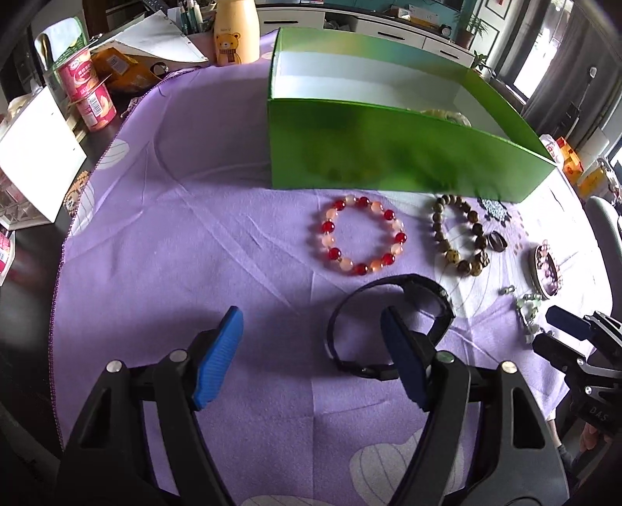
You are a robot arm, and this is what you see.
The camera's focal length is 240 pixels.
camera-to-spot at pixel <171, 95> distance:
23 cm
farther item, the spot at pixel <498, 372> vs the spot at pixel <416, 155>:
the spot at pixel <416, 155>
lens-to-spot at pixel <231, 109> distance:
21 cm
